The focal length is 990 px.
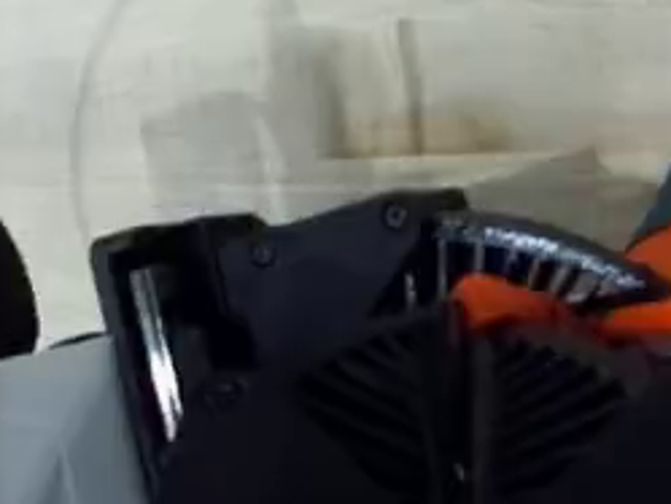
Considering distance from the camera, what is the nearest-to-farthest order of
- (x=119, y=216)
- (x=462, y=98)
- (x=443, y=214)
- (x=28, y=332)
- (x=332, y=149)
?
1. (x=443, y=214)
2. (x=28, y=332)
3. (x=462, y=98)
4. (x=332, y=149)
5. (x=119, y=216)

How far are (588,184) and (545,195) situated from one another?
0.01 m

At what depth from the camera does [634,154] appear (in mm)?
287

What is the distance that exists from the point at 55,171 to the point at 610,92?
9.96 inches

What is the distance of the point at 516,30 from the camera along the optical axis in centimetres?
30.5

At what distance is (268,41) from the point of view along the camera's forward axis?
0.36m

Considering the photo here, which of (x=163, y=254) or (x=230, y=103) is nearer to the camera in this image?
(x=163, y=254)

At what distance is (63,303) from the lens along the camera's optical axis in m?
0.45

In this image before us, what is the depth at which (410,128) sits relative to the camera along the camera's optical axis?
0.33m

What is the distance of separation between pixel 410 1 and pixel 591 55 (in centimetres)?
6.7

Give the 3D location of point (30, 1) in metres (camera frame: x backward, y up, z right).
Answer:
(-0.438, 0.107, -0.128)

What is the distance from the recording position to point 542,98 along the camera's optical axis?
0.30 m

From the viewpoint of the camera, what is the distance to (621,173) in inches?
11.42

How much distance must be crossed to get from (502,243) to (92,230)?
254 mm

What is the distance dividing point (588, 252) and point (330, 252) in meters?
0.06

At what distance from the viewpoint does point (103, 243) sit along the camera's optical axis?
0.24 m

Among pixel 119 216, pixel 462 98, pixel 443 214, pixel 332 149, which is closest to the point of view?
pixel 443 214

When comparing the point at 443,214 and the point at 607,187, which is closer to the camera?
the point at 443,214

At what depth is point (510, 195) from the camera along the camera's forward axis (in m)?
0.31

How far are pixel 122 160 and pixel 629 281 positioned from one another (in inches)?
9.95

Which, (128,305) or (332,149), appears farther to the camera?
(332,149)

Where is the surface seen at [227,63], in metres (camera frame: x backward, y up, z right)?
(-0.377, 0.071, -0.040)

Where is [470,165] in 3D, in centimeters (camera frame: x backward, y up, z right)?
(-32.0, 2.8, 4.4)
